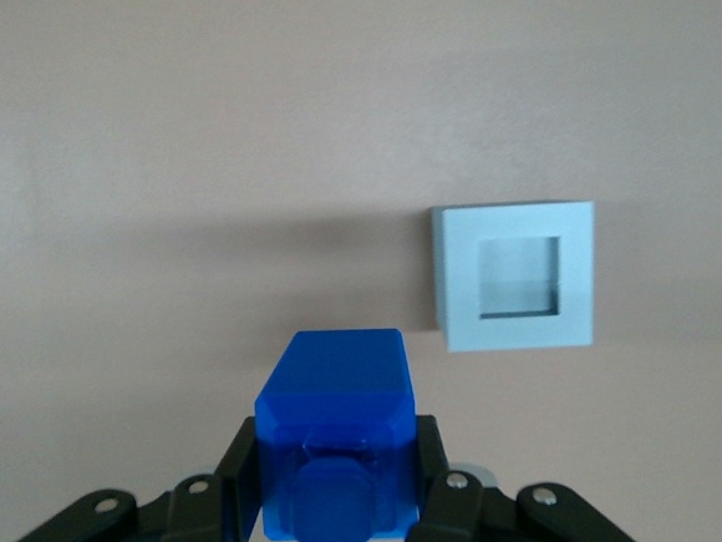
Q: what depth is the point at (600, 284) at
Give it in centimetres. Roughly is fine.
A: 37 centimetres
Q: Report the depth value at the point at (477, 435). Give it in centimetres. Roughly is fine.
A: 39 centimetres
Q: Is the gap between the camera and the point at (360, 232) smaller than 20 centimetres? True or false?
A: False
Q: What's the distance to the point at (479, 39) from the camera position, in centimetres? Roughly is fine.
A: 34 centimetres
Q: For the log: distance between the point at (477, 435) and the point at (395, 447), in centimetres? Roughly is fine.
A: 28 centimetres
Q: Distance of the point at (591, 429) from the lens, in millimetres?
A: 385 millimetres
